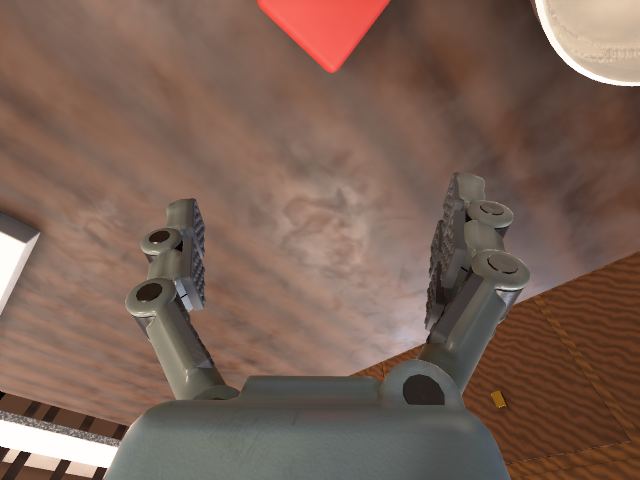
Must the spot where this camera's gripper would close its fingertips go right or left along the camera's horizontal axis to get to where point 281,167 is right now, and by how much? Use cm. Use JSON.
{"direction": "left", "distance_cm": 3.1}

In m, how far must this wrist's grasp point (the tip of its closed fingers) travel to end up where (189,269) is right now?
0.067

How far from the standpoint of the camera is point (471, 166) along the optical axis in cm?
23.2

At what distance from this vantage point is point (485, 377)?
133.1 cm

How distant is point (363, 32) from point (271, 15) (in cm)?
4.6

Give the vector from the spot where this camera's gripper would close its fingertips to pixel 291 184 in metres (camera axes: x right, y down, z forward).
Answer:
(-0.024, -0.033, 0.100)

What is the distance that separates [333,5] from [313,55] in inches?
0.90

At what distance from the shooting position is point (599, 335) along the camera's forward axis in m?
1.130

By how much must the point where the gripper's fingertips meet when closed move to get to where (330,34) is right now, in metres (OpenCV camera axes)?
(0.005, -0.090, 0.001)

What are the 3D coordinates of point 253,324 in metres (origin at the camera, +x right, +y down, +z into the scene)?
(-0.086, 0.109, 0.374)

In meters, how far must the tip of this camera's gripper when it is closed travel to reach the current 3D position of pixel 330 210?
0.117

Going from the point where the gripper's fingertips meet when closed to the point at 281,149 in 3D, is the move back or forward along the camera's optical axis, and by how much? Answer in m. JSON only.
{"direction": "forward", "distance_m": 0.081}

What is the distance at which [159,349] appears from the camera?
0.084 m

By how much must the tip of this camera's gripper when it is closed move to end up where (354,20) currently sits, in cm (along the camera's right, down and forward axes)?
(1.7, -9.4, -0.3)

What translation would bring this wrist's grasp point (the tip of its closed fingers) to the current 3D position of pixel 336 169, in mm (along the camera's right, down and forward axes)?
(14, -44, 90)

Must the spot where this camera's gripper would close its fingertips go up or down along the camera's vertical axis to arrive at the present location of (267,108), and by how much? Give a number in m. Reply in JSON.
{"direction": "up", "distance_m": 0.080}

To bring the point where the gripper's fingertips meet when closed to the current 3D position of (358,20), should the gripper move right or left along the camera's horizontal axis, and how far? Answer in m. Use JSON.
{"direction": "right", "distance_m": 0.019}

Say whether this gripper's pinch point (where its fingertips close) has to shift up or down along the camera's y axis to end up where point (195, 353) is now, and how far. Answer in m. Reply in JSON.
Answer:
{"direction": "down", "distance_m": 0.044}

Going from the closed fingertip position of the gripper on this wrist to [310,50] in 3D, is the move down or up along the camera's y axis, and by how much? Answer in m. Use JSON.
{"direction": "up", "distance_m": 0.085}

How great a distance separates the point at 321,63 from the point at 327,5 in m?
0.024
